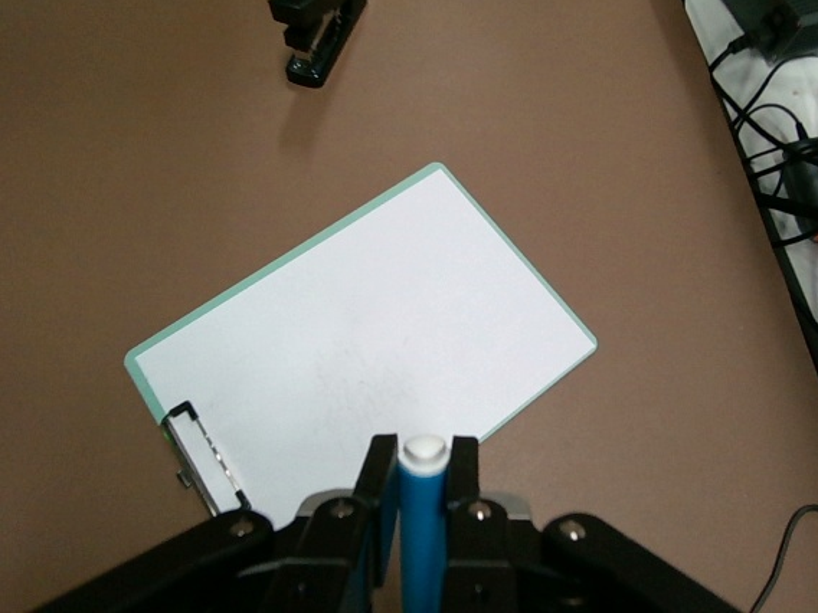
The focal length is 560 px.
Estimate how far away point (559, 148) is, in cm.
53.0
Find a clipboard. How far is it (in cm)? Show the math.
Pixel: (408, 324)
Opposite edges: (185, 469), (525, 259)
Apparent span = sqrt((525 - 185)^2 + (469 - 259)^2) = 400 px
Actual span ≈ 30.7 cm
Depth = focal length * actual span / apparent span = 560 * 30.7 / 400 = 43.0 cm
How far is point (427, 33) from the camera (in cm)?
58.1
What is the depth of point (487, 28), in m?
0.59
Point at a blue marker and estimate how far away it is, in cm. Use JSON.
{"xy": [424, 455], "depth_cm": 13.8}
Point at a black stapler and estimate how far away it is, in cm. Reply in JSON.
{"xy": [321, 5], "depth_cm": 50.6}
